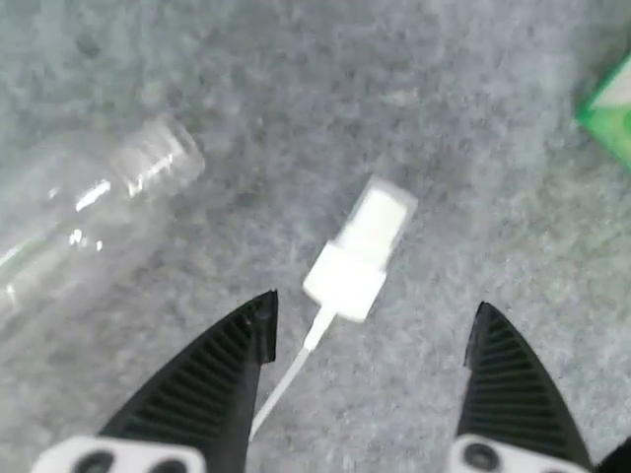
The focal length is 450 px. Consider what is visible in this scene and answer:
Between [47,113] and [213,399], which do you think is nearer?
[213,399]

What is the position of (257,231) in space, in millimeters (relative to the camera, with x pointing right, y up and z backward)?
(-21, 1, -176)

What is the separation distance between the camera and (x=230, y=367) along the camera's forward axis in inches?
4.01

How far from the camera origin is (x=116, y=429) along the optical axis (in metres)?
0.08

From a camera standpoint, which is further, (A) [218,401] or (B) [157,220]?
(B) [157,220]

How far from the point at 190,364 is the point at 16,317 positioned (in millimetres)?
119

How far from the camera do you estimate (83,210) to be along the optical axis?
167 mm

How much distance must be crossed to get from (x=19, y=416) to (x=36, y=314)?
0.175 ft

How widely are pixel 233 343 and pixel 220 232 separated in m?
0.07

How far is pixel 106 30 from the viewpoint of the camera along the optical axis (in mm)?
155

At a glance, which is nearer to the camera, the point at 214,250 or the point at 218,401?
the point at 218,401

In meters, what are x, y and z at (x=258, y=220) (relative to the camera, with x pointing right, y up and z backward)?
(-0.021, 0.006, -0.175)

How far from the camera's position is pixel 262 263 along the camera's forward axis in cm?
17.9

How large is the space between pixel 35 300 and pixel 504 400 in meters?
0.17

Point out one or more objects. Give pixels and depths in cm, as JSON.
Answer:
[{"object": "bottle", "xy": [90, 207], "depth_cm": 16.6}]

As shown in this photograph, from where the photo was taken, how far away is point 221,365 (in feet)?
0.33

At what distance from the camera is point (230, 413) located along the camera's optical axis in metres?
0.09

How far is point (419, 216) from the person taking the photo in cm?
17.4
